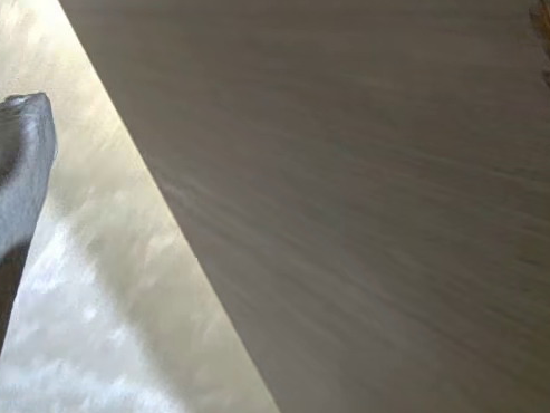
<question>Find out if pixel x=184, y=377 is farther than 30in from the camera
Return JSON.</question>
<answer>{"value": false}</answer>
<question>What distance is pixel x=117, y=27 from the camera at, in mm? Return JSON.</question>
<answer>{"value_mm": 198}</answer>
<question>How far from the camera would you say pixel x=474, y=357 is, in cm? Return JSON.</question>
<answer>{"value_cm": 14.6}</answer>
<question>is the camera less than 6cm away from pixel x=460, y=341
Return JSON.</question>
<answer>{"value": false}</answer>
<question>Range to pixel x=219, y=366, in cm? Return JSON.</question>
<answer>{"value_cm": 60.9}</answer>
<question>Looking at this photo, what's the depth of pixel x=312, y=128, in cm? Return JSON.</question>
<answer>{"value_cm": 14.5}</answer>
